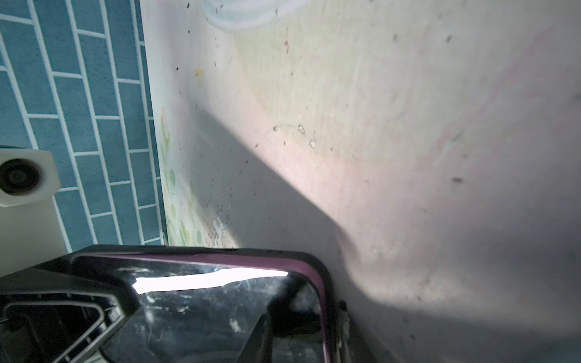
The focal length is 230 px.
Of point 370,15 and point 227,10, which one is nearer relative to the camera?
point 370,15

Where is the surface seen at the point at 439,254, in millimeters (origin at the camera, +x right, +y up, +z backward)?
(41, -19, -60)

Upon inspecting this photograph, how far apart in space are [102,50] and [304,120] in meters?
0.49

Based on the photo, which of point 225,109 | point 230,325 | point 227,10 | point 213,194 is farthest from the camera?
point 213,194

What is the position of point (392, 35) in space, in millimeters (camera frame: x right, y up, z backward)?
(29, 38, -65)

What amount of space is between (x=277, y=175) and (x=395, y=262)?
0.07 m

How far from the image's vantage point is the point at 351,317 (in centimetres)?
9.0

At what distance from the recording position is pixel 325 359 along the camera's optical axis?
0.310 ft

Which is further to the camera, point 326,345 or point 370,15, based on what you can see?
point 326,345

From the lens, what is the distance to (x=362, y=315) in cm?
8.5

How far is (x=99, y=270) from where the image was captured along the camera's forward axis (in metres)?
0.14

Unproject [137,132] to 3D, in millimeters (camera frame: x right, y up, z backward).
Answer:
(-311, 93, -489)

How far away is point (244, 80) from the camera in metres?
0.14

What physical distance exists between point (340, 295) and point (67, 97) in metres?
0.54

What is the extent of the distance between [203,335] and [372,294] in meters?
0.10

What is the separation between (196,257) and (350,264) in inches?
3.01

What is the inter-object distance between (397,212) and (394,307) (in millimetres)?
30

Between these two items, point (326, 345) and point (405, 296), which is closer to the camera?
point (405, 296)

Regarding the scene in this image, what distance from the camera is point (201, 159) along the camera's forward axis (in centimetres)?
23.2

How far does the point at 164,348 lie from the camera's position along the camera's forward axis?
0.14m

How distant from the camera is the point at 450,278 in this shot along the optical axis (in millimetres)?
58

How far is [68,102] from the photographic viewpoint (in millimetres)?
417

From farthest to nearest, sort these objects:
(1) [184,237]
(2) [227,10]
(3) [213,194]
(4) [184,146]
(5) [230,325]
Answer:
(1) [184,237], (4) [184,146], (3) [213,194], (2) [227,10], (5) [230,325]
